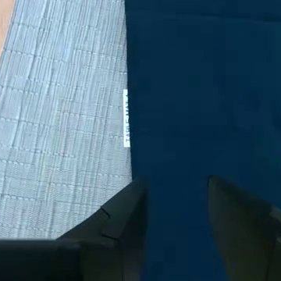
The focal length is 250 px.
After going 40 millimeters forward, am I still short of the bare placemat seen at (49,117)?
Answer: yes
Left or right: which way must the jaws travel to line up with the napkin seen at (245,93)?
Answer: right
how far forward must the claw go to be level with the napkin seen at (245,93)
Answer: 131 millimeters
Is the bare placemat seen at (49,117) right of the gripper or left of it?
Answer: left
